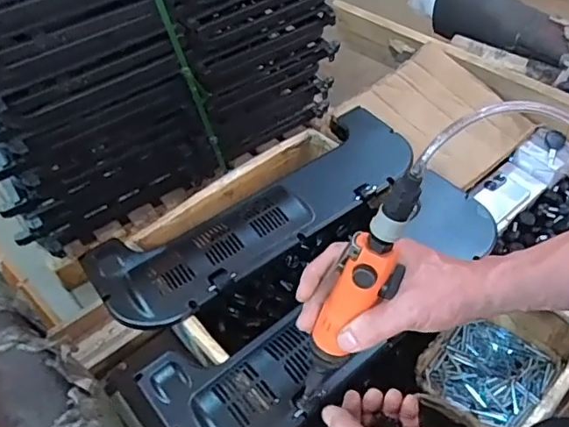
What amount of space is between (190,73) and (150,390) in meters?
1.060

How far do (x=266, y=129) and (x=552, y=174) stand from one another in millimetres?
1272

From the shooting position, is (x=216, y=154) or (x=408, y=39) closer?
(x=408, y=39)

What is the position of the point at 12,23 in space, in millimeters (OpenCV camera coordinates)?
(-579, -409, 1233)

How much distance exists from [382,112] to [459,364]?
45.3 cm

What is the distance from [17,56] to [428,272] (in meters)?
1.172

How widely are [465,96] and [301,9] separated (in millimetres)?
962

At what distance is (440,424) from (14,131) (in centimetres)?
121.5

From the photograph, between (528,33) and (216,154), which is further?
(216,154)

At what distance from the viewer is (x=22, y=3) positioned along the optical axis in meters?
1.211

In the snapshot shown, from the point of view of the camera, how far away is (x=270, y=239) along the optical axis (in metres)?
0.721

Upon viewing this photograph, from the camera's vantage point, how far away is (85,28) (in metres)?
1.317

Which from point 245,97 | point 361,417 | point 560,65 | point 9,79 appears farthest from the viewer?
point 245,97

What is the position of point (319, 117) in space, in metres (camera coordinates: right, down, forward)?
(0.131, -0.357, 2.021)

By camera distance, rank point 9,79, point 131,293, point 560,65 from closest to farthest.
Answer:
point 131,293, point 560,65, point 9,79

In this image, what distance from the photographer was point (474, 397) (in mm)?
692

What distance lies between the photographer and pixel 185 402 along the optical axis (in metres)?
0.602

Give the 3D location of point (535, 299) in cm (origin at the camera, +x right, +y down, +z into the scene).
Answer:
(20.9, 7.2, 43.7)

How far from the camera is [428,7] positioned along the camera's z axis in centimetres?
118.4

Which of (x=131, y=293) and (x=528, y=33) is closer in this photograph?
(x=131, y=293)

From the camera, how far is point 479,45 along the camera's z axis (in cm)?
106.5

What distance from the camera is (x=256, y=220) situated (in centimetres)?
73.5

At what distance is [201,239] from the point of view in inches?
28.70
